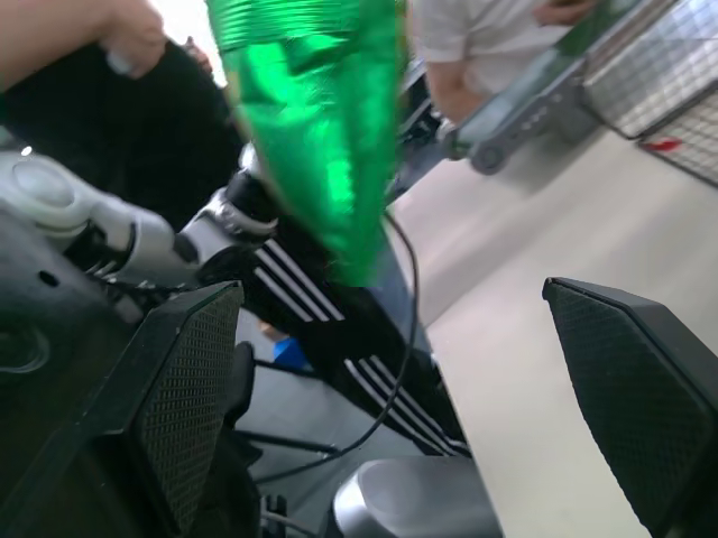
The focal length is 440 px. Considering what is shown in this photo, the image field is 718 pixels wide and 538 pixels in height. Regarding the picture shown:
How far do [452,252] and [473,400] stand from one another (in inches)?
7.94

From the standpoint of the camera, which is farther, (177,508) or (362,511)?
(362,511)

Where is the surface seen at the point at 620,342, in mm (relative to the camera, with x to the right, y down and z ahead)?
(45, 13, 74)

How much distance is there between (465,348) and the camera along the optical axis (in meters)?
0.379

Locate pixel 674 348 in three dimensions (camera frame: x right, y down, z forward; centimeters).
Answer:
(4.8, 1.2, 6.5)

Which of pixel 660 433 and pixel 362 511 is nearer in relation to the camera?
pixel 660 433

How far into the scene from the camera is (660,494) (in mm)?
66

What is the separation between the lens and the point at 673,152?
364mm

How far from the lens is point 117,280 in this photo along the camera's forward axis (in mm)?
326

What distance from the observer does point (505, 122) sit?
0.458 metres

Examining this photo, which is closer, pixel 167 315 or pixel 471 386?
pixel 167 315

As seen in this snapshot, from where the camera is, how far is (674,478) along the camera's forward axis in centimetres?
6.3

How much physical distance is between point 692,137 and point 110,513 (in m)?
0.456

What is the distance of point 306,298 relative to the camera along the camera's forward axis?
920mm

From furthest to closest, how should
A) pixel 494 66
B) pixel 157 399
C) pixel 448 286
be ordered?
1. pixel 494 66
2. pixel 448 286
3. pixel 157 399

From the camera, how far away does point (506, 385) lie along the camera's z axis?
32.2cm

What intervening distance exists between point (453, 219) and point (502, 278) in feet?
0.527

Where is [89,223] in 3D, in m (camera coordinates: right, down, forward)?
(-0.187, -0.030, 0.309)

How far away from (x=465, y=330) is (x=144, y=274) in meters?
0.272

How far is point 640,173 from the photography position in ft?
1.232

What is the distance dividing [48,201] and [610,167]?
455 mm

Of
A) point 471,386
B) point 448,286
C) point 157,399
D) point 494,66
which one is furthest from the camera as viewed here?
point 494,66

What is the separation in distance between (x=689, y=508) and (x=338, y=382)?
37.99 inches
